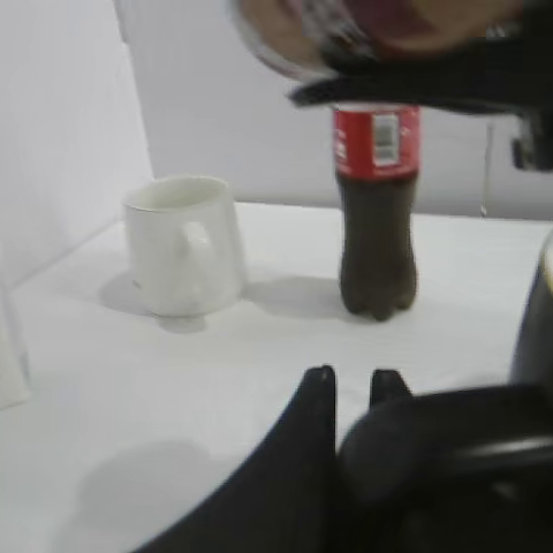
Operator: The white mug @ (190,242) to the cola bottle @ (376,212), how far?
Robot: Approximately 5 inches
Operator: Is the breadth of the white mug smaller than 2 inches? Answer yes or no.
Robot: No
